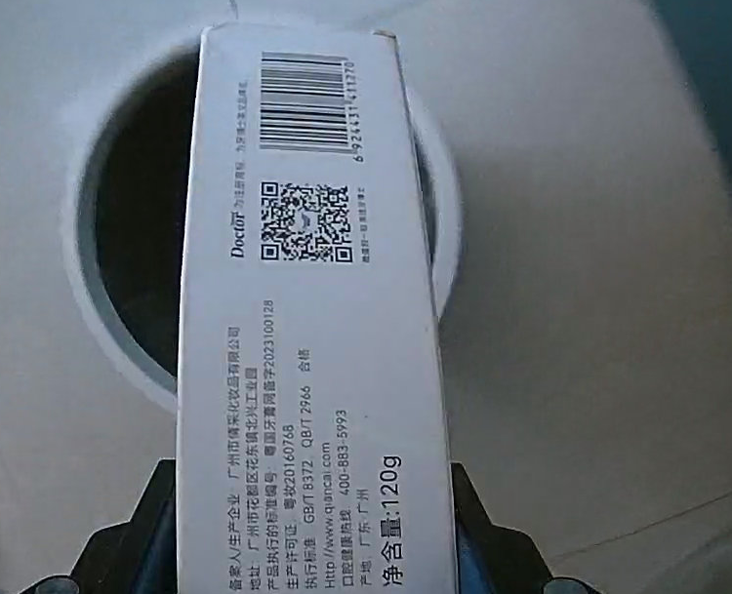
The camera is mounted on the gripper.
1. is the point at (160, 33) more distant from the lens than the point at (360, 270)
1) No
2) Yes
2)
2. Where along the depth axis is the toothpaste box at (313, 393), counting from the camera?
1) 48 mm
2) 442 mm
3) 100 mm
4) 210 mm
3)
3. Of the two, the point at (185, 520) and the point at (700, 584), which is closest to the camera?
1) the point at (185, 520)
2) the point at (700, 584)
1)
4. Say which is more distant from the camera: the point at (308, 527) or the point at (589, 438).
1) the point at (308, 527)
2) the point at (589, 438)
2)
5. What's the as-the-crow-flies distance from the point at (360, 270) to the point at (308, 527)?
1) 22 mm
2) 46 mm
2)
